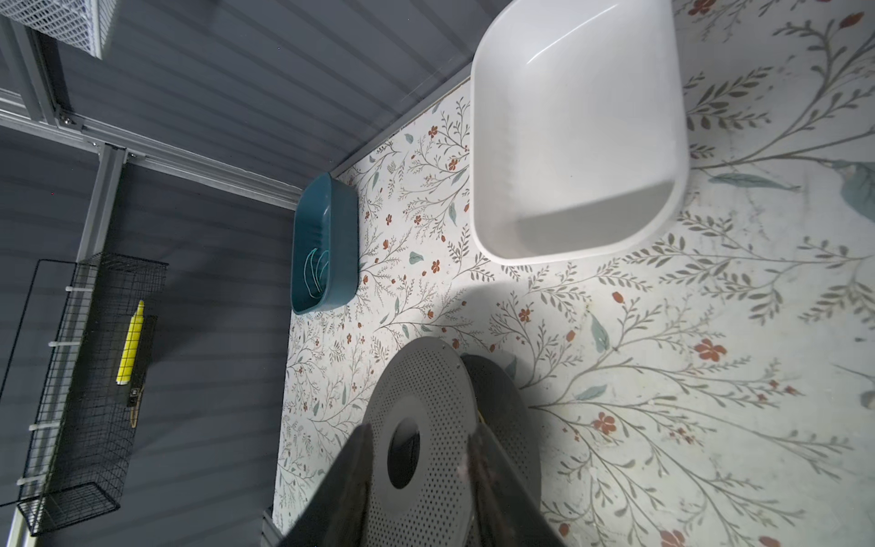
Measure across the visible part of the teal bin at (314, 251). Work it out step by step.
Actual size ≈ 24.8 cm
Edge pixels: (324, 173), (324, 310)
Apparent size = 310 − 173 = 137 px
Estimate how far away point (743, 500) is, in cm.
19.0
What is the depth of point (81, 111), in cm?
56.5
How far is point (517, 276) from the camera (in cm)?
32.5
